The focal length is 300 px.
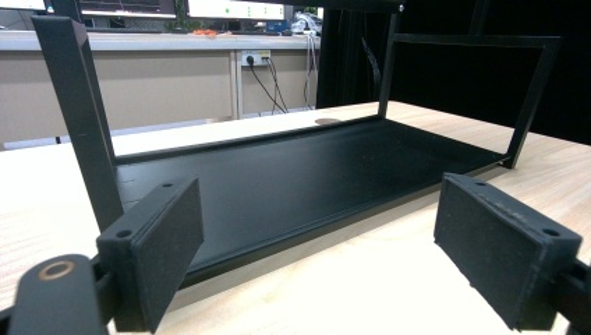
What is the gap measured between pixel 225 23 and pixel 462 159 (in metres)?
1.655

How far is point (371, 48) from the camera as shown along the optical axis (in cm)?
131.1

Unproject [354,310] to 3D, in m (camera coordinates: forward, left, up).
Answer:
(0.143, -0.028, -0.067)

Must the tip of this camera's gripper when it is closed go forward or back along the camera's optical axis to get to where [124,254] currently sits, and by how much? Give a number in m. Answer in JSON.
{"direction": "back", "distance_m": 0.053}

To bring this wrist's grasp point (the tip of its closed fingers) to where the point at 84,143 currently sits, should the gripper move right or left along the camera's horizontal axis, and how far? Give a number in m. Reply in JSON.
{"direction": "left", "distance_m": 0.110}

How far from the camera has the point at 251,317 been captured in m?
0.138

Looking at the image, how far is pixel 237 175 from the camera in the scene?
252mm

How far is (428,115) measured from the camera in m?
0.486

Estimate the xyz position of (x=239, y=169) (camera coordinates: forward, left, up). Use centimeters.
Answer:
(26.2, 4.8, -0.1)

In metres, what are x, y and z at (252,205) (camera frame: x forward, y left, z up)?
(0.210, 0.029, -0.026)

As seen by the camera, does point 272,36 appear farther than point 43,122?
Yes

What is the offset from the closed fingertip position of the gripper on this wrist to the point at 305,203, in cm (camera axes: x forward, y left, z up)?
(10.3, 0.2, -1.8)

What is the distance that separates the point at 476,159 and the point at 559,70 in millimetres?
788

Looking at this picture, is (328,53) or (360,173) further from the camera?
(328,53)

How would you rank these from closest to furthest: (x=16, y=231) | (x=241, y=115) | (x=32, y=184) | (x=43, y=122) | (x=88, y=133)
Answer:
1. (x=88, y=133)
2. (x=16, y=231)
3. (x=32, y=184)
4. (x=43, y=122)
5. (x=241, y=115)

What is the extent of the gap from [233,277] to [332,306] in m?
0.054

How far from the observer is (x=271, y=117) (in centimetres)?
45.2

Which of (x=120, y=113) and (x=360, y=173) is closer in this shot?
(x=360, y=173)

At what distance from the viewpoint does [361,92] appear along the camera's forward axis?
1431 mm

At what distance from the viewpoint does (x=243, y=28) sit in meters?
1.691

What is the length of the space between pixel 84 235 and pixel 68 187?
8.5cm

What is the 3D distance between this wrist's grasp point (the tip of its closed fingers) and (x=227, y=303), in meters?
0.077

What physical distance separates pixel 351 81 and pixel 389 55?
1.026 metres

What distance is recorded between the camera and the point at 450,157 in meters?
0.303

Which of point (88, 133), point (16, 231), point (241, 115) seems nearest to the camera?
point (88, 133)

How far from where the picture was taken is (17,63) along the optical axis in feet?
3.399

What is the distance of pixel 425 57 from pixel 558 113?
0.474 metres
